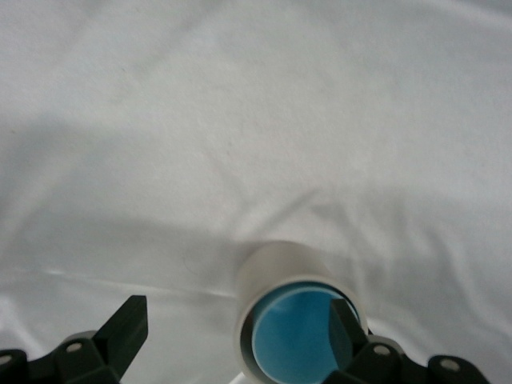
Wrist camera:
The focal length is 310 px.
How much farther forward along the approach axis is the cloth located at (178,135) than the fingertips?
Still 10.8 centimeters.

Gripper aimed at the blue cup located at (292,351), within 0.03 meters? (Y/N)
N.

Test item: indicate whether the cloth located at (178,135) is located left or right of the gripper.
The cloth located at (178,135)? left.

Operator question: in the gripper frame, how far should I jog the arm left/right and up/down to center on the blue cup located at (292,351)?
Move 3.3 centimeters to the right and 4.8 centimeters down.

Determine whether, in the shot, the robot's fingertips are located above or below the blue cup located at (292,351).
In the shot, the robot's fingertips are above the blue cup located at (292,351).

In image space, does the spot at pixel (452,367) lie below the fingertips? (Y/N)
Y.

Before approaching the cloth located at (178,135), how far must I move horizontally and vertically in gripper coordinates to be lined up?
To line the gripper up with the cloth located at (178,135) in its own frame, it should move 5.7 centimeters to the left and 10.4 centimeters up.

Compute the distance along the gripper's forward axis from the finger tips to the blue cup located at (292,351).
Approximately 4.1 centimeters.

